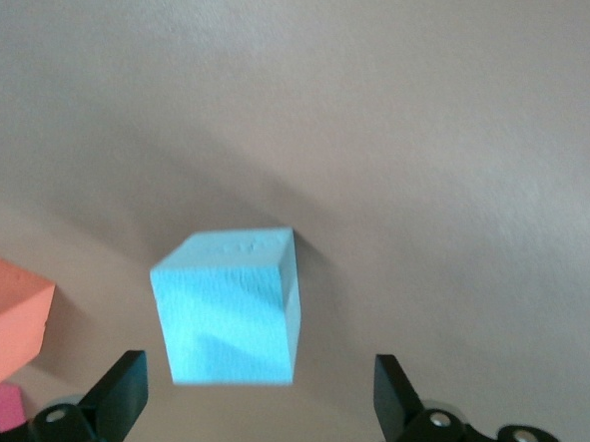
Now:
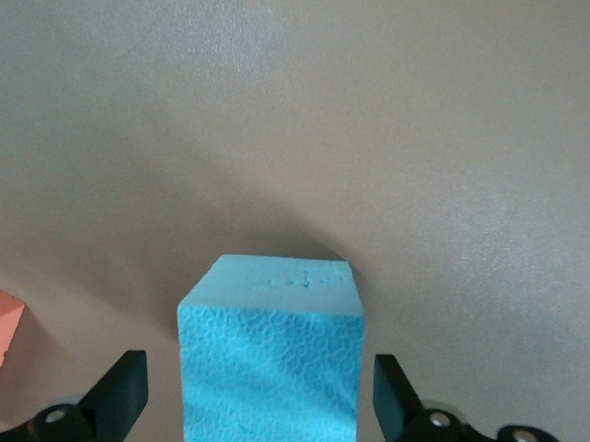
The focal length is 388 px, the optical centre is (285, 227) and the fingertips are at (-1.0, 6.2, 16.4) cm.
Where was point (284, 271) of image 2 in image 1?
[237, 240]
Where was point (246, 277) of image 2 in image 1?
[206, 247]
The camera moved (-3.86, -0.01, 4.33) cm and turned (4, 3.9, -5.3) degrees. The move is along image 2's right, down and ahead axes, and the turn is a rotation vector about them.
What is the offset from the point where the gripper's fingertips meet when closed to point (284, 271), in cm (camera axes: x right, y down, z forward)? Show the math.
Match in image 1: (237, 240)
Lens distortion: small
With the camera's turn undone = (237, 240) rotated by (-4, -3.9, 5.3) degrees = (207, 262)
Shift in x = 207 − 284 = -77 px
Pixels from centre = 207 − 285 = -78 px
Depth = (focal length × move right − pixels from centre × move ahead) ÷ shift = (388 × (-3.86) − (-78) × 4.33) ÷ (-77) = (-1497.68 − (-337.74)) ÷ (-77) = -1159.94 ÷ (-77) = 15.1 cm
Right of the camera = (x − centre x) × depth ÷ focal length = (284 − 285) × 15.1 ÷ 388 = 0.0 cm
Down from the camera = (y − centre y) × depth ÷ focal length = (271 − 227) × 15.1 ÷ 388 = 1.7 cm
Offset = (right, down, depth) − fingertips = (0.0, 1.7, 15.1) − (-1.0, 6.2, 16.4) = (1.0, -4.5, -1.3) cm
Would closing now pinch that exact spot? no
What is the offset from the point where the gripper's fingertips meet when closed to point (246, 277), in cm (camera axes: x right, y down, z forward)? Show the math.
Match in image 1: (206, 247)
Lens distortion: small
With the camera's turn undone = (206, 247) rotated by (-4, -3.9, 5.3) degrees = (175, 266)
Shift in x = 175 − 246 = -71 px
Pixels from centre = 175 − 285 = -110 px
Depth = (focal length × move right − pixels from centre × move ahead) ÷ shift = (388 × (-3.86) − (-110) × 4.33) ÷ (-71) = (-1497.68 − (-476.3)) ÷ (-71) = -1021.38 ÷ (-71) = 14.4 cm
Right of the camera = (x − centre x) × depth ÷ focal length = (246 − 285) × 14.4 ÷ 388 = -1.4 cm
Down from the camera = (y − centre y) × depth ÷ focal length = (277 − 227) × 14.4 ÷ 388 = 1.9 cm
Offset = (right, down, depth) − fingertips = (-1.4, 1.9, 14.4) − (-1.0, 6.2, 16.4) = (-0.4, -4.3, -2.0) cm
Would closing now pinch that exact spot? no
